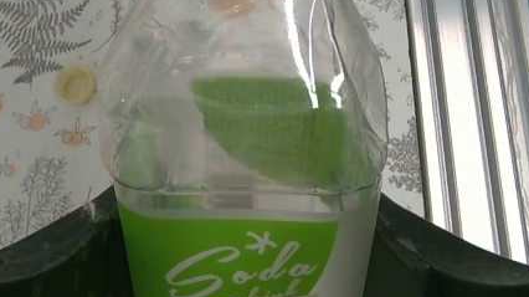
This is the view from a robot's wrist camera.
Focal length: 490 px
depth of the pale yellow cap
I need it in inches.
15.3 inches

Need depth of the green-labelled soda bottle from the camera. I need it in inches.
3.2 inches

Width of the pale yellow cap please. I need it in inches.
1.4 inches

